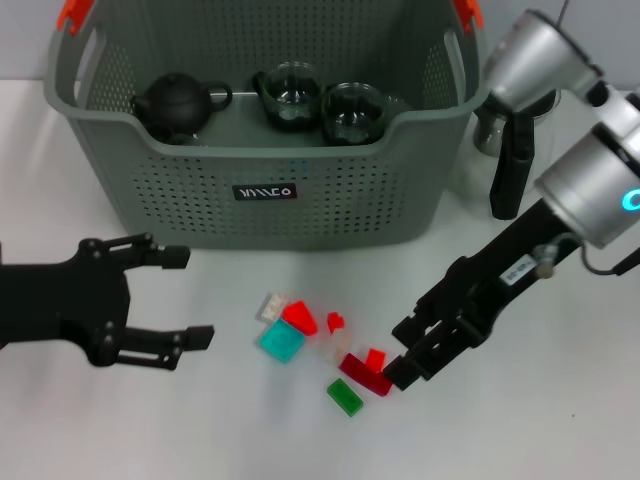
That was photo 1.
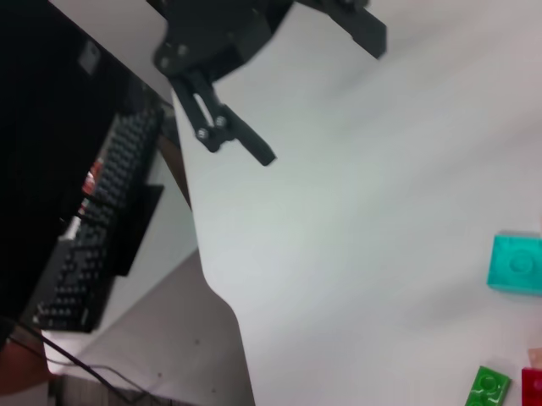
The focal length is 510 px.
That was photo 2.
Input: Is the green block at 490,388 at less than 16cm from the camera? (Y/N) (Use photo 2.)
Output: N
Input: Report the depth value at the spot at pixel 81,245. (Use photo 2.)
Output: 87.1cm
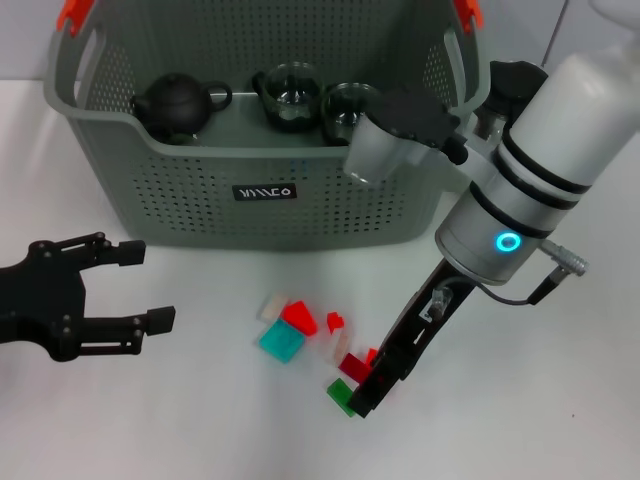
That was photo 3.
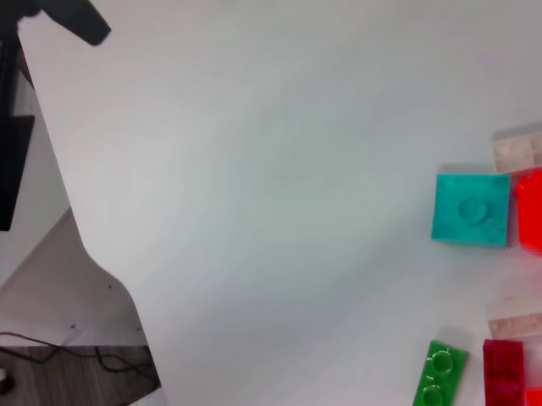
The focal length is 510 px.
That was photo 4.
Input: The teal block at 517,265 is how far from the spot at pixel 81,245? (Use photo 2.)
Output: 74.0cm
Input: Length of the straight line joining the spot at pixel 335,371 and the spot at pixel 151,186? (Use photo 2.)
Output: 62.8cm
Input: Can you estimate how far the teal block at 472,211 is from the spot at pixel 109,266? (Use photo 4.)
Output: 23.1cm
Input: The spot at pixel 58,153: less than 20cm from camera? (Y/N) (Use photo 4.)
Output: N
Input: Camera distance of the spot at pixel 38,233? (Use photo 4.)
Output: 67.0cm
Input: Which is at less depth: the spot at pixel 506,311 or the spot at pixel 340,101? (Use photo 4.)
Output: the spot at pixel 506,311
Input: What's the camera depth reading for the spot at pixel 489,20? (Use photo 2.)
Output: 39.8cm
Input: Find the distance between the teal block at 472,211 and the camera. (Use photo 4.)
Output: 23.5cm
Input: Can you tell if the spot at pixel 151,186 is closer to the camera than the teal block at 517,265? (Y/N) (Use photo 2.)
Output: N
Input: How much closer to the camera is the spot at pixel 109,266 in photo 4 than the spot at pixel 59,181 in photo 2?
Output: 44.4cm
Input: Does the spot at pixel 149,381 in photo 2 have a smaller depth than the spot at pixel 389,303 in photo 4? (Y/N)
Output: N
